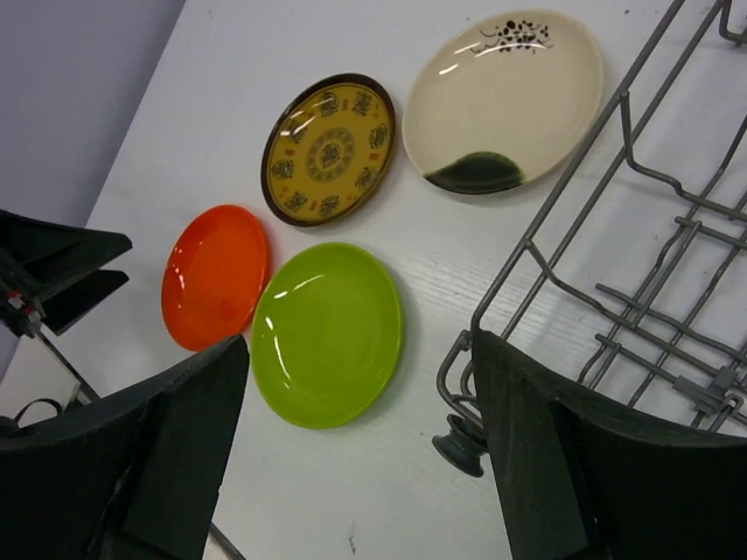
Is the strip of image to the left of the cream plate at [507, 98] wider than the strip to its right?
Yes

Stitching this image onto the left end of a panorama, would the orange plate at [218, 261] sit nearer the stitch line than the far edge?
No

